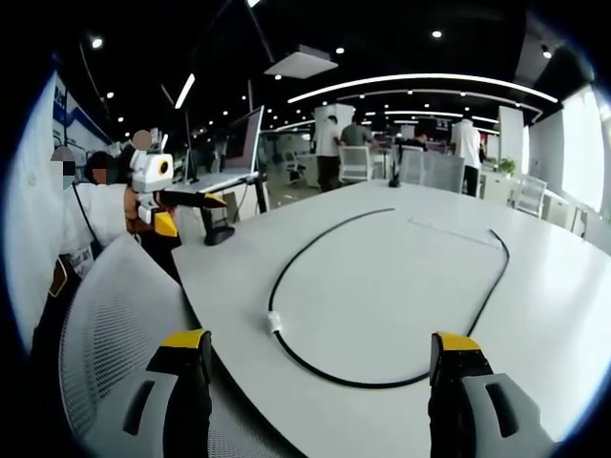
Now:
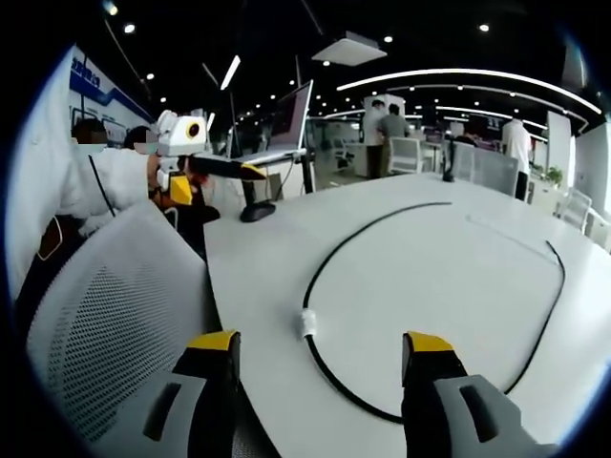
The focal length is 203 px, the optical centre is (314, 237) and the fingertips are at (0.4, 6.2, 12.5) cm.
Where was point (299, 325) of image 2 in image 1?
[267, 324]
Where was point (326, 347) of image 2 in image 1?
[291, 339]
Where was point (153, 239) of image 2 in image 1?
[137, 269]
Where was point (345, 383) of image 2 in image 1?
[311, 363]
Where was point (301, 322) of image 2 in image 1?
[268, 322]
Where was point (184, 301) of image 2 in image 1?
[171, 319]
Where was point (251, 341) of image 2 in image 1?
[231, 341]
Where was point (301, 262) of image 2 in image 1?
[262, 275]
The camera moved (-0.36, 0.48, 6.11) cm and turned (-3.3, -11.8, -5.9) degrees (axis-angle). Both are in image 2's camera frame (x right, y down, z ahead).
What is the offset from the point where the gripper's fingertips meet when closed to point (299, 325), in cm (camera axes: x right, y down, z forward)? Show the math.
In image 1: (267, 324)
Lens distortion: too large to triangulate
Estimated depth ≈ 20.8 cm
Right of the camera ≈ -1.6 cm
Down from the camera ≈ 9.7 cm
From the fingertips = (right, down, depth) - fingertips = (-1.6, 9.7, 20.8) - (0.4, 6.2, 12.5) = (-2.0, 3.5, 8.3) cm
Is that point where the fingertips would close? no
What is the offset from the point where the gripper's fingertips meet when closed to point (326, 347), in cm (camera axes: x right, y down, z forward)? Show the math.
In image 1: (291, 339)
Lens distortion: large, but it mostly cancels out here
Without the rotation = (291, 339) rotated by (3.3, 11.8, 5.9) degrees = (323, 323)
Disparity in y = 323 - 347 = -24 px
Pixels from centre = 323 - 237 = 86 px
Depth = (focal length * move down - pixels from centre * move ahead) / disparity = (203 * 0.48 - 86 * 6.11) / (-24) = (97.44 - 525.46) / (-24) = -428.02 / (-24) = 17.8 cm
Right of the camera ≈ 1.1 cm
Down from the camera ≈ 10.8 cm
From the fingertips = (right, down, depth) - fingertips = (1.1, 10.8, 17.8) - (0.4, 6.2, 12.5) = (0.7, 4.6, 5.3) cm
Is that point where the fingertips would close? no
